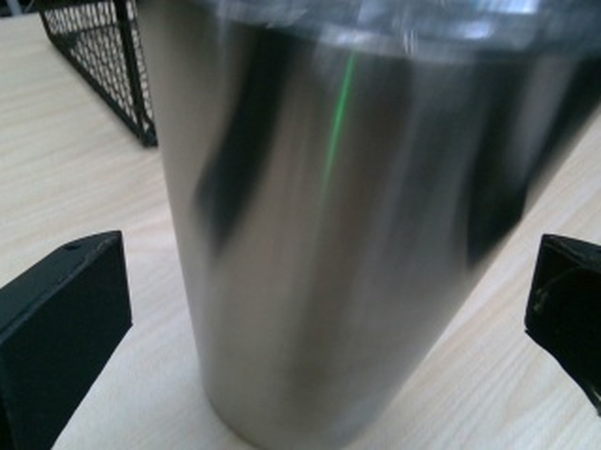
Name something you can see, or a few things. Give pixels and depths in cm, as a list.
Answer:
- steel tumbler (342, 214): 6.8 cm

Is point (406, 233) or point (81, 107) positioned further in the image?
point (81, 107)

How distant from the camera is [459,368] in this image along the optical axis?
189 mm

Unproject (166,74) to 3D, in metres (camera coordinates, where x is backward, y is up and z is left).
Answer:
(-0.066, 0.025, 0.022)

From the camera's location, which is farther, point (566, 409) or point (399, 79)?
point (566, 409)

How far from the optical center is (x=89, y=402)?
6.46 inches

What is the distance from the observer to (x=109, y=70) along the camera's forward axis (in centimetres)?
34.1

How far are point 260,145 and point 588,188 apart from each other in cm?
31.4

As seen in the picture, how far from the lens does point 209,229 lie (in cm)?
8.5

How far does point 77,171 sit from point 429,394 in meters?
0.241

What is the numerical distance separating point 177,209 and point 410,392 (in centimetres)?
13.9

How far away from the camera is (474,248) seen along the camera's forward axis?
3.13 inches

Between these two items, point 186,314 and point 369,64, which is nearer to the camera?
point 369,64

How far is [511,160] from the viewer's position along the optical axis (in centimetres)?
6.4

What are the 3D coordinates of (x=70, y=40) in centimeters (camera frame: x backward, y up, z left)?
(-37.4, 17.3, 21.5)

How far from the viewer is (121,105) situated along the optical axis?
0.307m

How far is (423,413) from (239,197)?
0.146 metres

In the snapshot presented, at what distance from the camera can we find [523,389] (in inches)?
7.28
